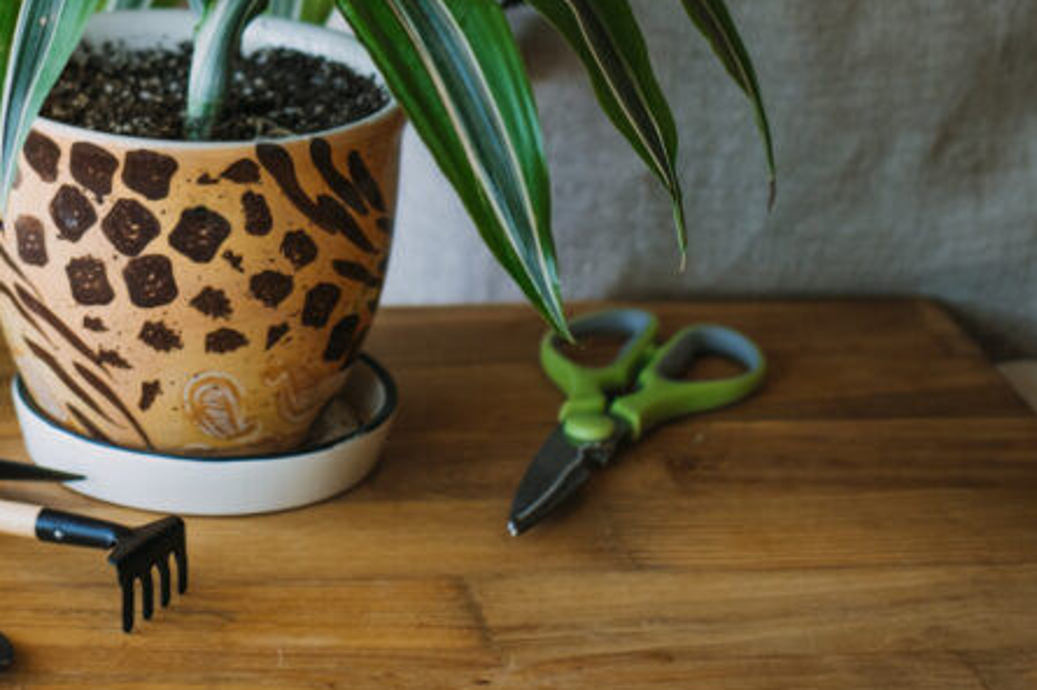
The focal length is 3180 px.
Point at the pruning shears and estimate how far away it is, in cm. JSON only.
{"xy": [625, 399], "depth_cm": 129.3}
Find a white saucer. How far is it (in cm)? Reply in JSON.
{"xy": [224, 476], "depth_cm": 121.5}
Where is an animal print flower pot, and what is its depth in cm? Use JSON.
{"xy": [192, 264], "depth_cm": 117.5}
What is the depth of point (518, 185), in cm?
113.8
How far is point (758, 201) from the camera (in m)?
1.496
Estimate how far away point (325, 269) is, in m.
1.188
